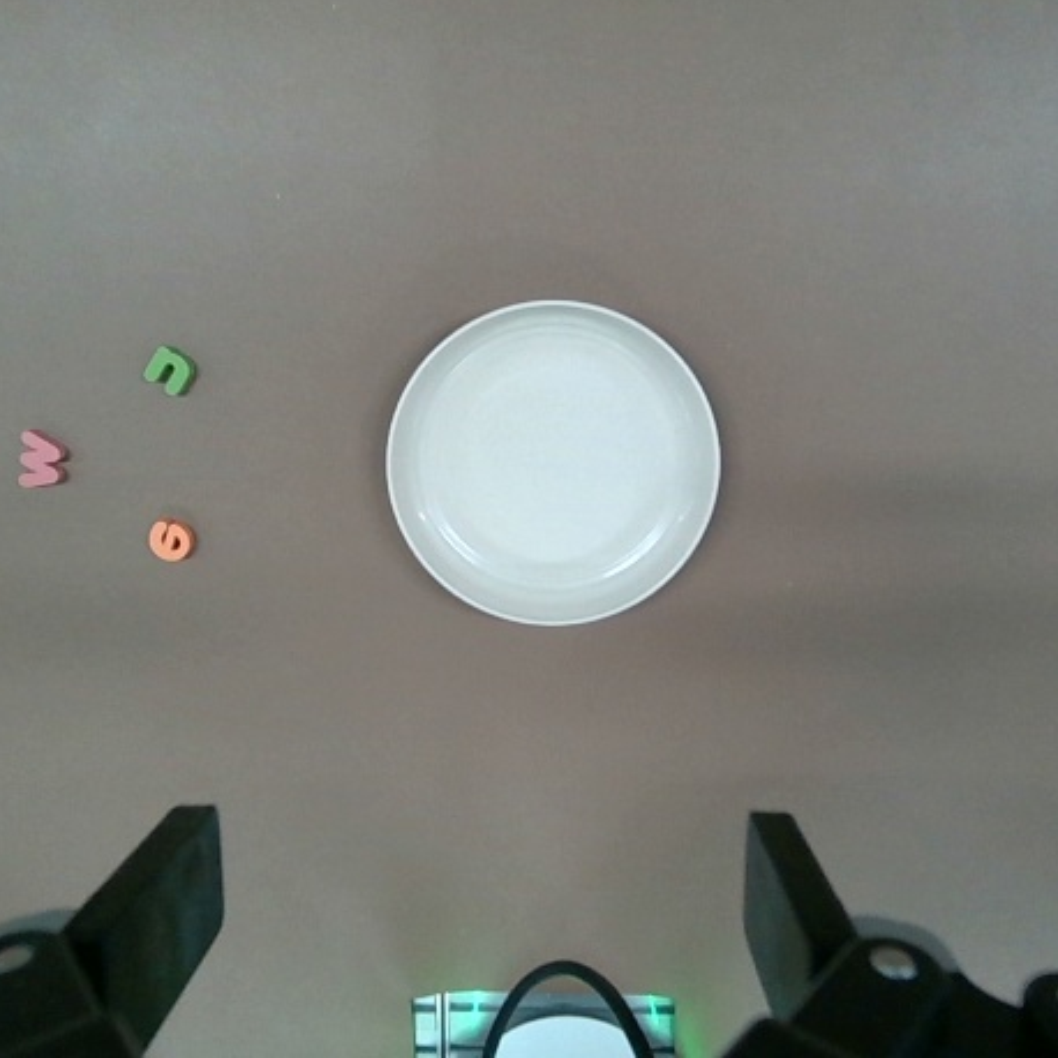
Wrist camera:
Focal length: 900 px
Query: Give your best guess for how wide the beige plate is.
Result: 200 mm
